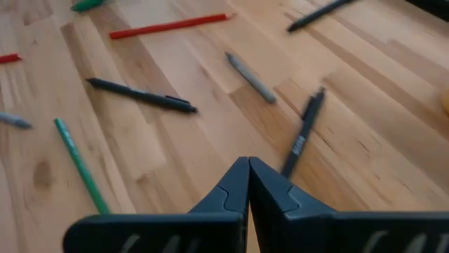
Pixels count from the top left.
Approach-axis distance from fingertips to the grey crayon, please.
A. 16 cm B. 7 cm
A
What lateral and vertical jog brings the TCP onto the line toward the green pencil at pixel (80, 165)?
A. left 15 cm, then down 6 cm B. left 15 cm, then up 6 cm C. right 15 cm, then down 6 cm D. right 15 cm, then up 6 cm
A
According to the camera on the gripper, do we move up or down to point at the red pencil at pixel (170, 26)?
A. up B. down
A
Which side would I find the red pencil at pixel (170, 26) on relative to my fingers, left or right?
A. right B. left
B
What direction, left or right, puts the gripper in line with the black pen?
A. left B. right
B
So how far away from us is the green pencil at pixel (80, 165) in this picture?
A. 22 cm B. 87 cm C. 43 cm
A
